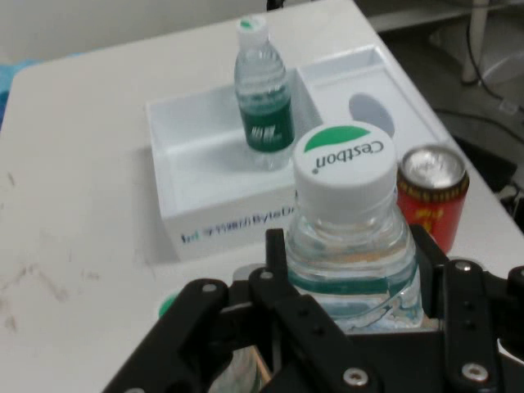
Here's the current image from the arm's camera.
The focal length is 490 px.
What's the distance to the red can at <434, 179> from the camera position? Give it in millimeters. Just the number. 428
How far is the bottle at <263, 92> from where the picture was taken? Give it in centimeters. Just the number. 52.3
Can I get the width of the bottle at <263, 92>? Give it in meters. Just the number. 0.056
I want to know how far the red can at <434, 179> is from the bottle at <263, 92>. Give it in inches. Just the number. 7.8
